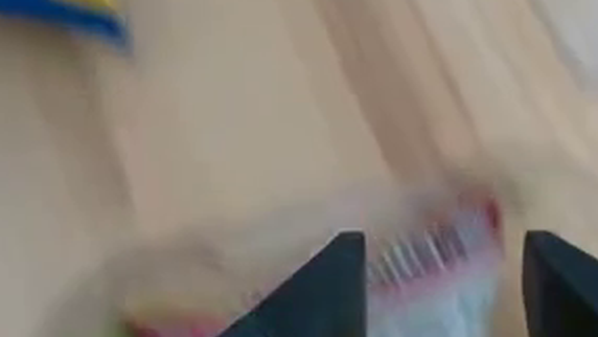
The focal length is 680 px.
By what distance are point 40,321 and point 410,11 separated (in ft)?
0.745

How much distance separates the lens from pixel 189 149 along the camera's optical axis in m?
0.305

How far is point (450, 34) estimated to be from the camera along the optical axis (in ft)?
1.171

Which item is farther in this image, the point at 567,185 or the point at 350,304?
the point at 567,185

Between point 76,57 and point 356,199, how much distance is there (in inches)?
5.46

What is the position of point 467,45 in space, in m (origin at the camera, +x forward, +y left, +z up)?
(0.356, -0.092, 0.067)

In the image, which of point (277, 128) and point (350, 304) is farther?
point (277, 128)

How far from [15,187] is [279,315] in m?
0.236

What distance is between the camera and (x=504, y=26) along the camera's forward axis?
366 millimetres

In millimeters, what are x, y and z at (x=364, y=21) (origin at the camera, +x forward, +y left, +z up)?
(348, -35, 76)

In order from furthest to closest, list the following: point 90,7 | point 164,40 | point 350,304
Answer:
point 164,40 > point 90,7 > point 350,304

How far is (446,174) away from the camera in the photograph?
1.065ft

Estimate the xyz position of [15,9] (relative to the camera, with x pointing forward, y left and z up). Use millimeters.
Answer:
(278, 109, 62)

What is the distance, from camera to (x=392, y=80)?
33.9cm

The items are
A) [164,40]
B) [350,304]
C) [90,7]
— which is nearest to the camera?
[350,304]

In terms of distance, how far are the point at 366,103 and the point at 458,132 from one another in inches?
1.94

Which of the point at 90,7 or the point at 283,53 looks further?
the point at 283,53

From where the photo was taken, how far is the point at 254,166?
12.11 inches

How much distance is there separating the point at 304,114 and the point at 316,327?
9.96 inches

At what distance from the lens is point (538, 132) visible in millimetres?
344

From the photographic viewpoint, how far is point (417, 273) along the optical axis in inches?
8.07

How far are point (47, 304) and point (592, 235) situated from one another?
249 millimetres

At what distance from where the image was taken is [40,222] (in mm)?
282
